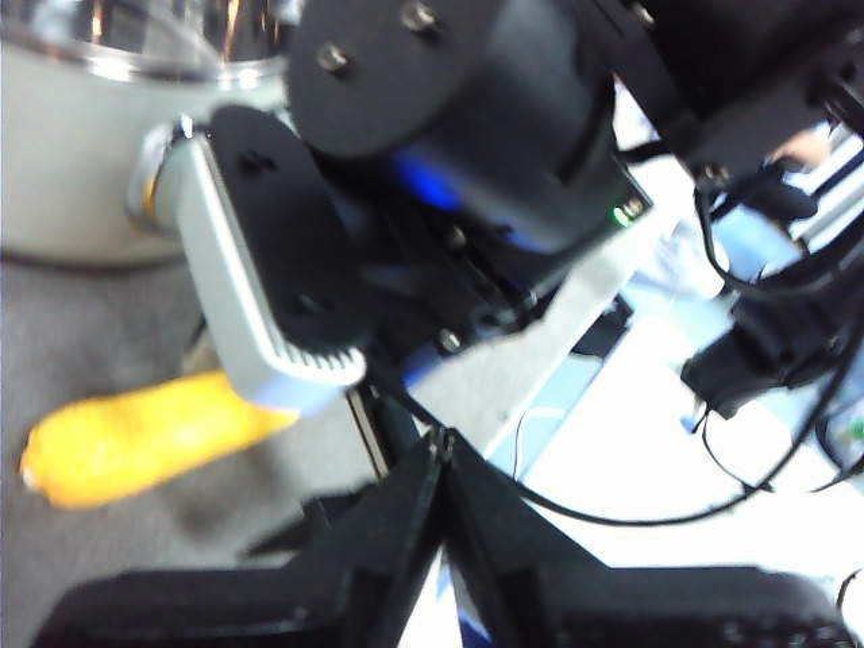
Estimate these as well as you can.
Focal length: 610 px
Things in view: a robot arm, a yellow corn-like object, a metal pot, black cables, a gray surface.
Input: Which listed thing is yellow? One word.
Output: Corn
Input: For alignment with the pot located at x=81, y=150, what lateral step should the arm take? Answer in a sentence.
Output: Taken left-right from the claw, the pot located at x=81, y=150 is located 6.0 inches left.
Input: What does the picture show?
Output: A black robot arm with a light-colored gripper tip is next to a yellow, corn-like object on a gray surface, near a metal pot.
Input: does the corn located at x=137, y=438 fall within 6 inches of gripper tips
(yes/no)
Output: No.
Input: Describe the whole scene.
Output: A black robot arm with cables reaches over a gray surface, its light-colored tip close to a yellow, corn-like object. A shiny metal pot stands at the upper left, and dark gripper fingers show at the bottom. The background on the right is bright and blurry, with white and light blue areas and more black equipment.
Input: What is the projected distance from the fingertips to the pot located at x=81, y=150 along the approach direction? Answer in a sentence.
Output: Along the gripper's pointing direction, the pot located at x=81, y=150 lies ahead of the fingertips by 6.3 inches.
